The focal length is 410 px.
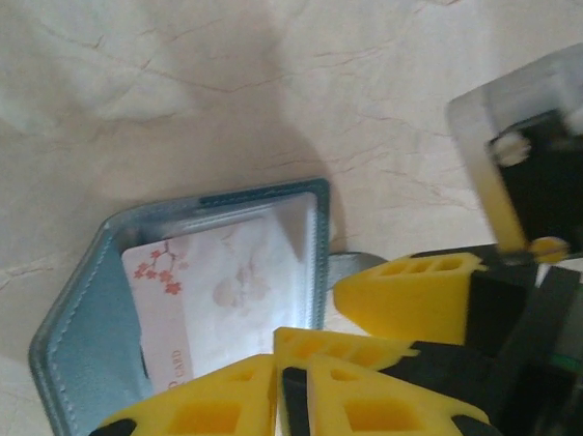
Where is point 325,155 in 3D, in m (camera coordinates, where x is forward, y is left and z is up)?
(0.177, -0.015, 0.027)

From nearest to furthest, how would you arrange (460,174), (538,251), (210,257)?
(538,251), (210,257), (460,174)

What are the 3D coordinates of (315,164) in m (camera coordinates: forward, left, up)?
(0.176, -0.010, 0.023)

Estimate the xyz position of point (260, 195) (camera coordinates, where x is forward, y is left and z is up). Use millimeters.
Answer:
(165, 12, 9)

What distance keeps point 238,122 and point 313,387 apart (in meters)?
0.105

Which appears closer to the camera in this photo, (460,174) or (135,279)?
(135,279)

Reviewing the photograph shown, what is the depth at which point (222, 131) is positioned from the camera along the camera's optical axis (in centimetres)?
15.1

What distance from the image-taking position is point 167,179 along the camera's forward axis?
0.148 meters

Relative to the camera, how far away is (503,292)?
0.130 metres

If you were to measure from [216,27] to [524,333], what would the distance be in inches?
5.09

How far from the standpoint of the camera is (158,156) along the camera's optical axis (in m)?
0.144

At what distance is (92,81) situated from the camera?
12.6 cm

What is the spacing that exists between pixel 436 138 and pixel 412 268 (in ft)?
0.257

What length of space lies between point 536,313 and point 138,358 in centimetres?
13.5

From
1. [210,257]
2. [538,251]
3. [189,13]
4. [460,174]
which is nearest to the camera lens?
[538,251]

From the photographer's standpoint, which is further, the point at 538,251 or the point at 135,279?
the point at 135,279

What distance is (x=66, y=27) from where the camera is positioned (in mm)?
117

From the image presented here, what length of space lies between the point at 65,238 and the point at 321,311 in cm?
11.9

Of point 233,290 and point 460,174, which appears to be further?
point 460,174

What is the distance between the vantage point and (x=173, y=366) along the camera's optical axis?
16.4 cm

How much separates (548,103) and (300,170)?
0.367 ft

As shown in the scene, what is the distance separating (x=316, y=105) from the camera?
0.543 feet

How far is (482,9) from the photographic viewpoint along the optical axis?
18.7 centimetres
